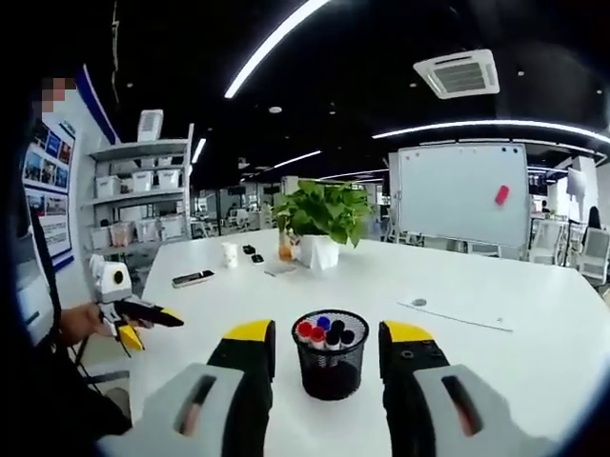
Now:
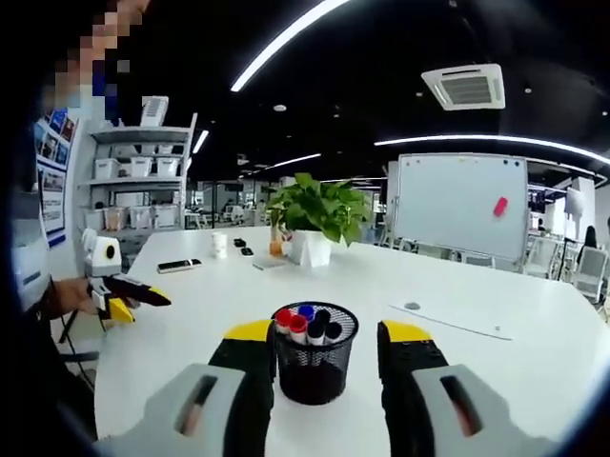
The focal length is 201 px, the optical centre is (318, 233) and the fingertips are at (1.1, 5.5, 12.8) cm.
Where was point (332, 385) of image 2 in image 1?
[348, 382]
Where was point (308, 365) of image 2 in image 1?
[326, 366]
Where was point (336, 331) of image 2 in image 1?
[350, 337]
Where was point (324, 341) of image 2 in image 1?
[340, 346]
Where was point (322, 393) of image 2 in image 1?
[340, 389]
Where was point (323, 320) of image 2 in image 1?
[339, 329]
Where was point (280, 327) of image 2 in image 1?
[302, 338]
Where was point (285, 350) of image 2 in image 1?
[307, 356]
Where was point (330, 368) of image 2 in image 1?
[346, 368]
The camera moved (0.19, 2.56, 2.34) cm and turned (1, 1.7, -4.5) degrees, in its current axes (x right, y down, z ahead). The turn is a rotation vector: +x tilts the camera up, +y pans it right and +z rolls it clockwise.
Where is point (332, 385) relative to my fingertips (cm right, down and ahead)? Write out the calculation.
Match in image 1: (348, 382)
Lens distortion: too large to triangulate
Depth by eye ≈ 16.8 cm
Right of the camera ≈ 1.4 cm
Down from the camera ≈ 16.0 cm
From the fingertips = (right, down, depth) − fingertips = (1.4, 16.0, 16.8) − (1.1, 5.5, 12.8) = (0.3, 10.5, 4.0) cm
If I closed now, would that point be between the fingertips? no
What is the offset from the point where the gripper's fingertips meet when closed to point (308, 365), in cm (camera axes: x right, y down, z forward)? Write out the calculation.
Match in image 1: (326, 366)
Lens distortion: too large to triangulate
Depth by eye ≈ 15.6 cm
Right of the camera ≈ -1.0 cm
Down from the camera ≈ 12.1 cm
From the fingertips = (right, down, depth) − fingertips = (-1.0, 12.1, 15.6) − (1.1, 5.5, 12.8) = (-2.1, 6.6, 2.8) cm
If I closed now, would that point be between the fingertips? no
